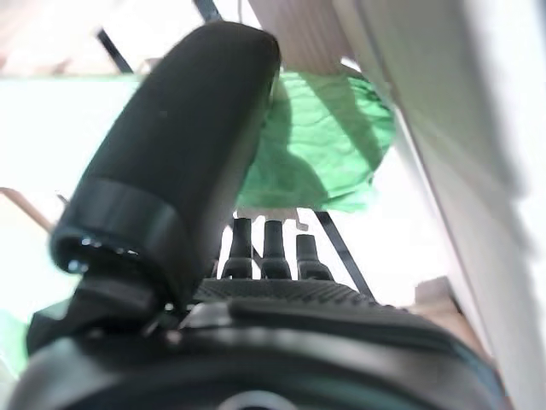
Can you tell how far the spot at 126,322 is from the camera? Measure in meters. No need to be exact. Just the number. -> 0.05
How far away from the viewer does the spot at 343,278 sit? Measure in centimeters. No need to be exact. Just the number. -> 24
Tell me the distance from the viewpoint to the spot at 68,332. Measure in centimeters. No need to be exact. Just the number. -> 5
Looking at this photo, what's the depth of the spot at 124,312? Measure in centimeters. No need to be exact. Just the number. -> 5
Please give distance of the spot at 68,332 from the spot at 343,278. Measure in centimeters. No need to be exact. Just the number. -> 23
